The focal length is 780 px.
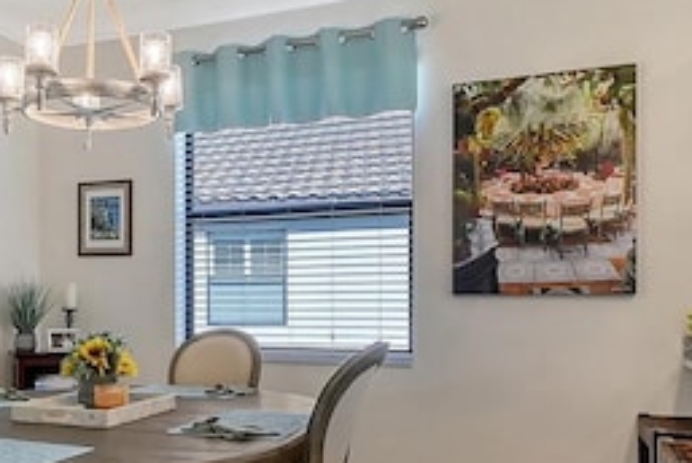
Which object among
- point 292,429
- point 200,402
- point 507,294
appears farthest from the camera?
point 507,294

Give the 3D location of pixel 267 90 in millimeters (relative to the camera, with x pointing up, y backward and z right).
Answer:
(712, -4034, -428)

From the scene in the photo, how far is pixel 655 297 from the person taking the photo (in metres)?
3.62

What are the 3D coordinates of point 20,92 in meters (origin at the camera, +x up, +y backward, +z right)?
(0.44, -2.33, -1.03)

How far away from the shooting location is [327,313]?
403cm

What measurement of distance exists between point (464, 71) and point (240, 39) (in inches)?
44.9

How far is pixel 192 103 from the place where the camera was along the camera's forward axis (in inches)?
162

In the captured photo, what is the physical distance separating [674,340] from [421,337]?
100 cm

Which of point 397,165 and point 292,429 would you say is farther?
point 397,165

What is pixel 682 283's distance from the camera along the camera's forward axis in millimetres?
3599

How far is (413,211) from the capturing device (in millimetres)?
3891

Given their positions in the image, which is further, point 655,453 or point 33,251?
point 33,251

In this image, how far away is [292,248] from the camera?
4.11 m

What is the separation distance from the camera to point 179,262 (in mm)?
4163

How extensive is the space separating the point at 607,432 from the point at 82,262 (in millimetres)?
2749

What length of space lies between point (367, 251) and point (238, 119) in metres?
0.95

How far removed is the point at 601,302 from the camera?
3655mm

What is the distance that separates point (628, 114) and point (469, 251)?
833 millimetres

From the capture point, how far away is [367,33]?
3907mm

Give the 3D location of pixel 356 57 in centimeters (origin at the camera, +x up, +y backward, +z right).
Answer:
(82, -393, 1)

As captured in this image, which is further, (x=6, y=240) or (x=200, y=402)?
(x=6, y=240)

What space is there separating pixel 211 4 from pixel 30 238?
1.64 metres

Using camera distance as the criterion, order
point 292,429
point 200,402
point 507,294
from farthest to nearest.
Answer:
1. point 507,294
2. point 200,402
3. point 292,429
